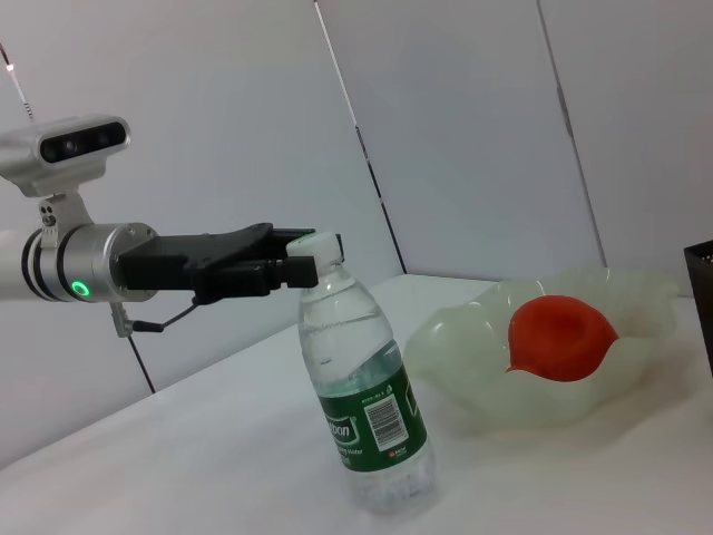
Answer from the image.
The point at column 55, row 155 sits 43.1 cm from the camera.
The point at column 68, row 318 lies at roughly 83.5 cm from the camera.
Relative to the camera, the point at column 17, row 271 sits at a depth of 46.8 cm.
From the lens, the point at column 566, row 182 is about 67.7 cm away.
From where the picture was taken, the point at column 160, row 73 is about 85.6 cm away.
How much farther the point at column 452, row 241 is than the point at column 596, row 85 from the camera: 28.8 cm.
The vector from the point at column 55, row 155 to the point at column 17, row 271 has a length of 9.3 cm.
